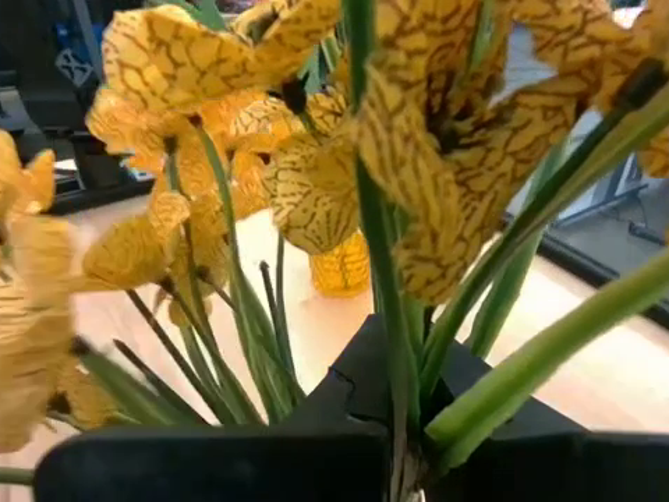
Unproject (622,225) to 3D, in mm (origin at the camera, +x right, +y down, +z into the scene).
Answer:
(1356, -122, 2023)

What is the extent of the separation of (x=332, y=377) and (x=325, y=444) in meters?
0.038

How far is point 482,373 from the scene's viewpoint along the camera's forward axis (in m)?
0.073

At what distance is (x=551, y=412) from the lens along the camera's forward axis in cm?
6.1

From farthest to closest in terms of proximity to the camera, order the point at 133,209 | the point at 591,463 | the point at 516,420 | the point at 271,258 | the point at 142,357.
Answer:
the point at 133,209 → the point at 271,258 → the point at 142,357 → the point at 516,420 → the point at 591,463

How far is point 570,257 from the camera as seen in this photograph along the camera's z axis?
18.03 inches

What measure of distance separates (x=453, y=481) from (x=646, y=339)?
0.407m

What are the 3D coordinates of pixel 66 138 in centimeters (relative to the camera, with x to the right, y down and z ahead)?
(-31.8, -13.4, 55.0)

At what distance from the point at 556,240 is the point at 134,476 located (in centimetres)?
51.7

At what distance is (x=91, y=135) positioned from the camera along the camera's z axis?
0.559m

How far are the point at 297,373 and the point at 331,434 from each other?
340 millimetres

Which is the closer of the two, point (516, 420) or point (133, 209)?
point (516, 420)

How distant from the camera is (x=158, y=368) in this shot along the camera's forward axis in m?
0.370

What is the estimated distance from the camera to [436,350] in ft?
0.261

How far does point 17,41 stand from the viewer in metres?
0.468

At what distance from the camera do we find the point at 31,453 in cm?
31.2

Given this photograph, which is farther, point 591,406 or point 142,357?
point 142,357

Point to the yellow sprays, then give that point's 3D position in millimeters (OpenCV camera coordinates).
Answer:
[396,354], at (11, 18, 77)
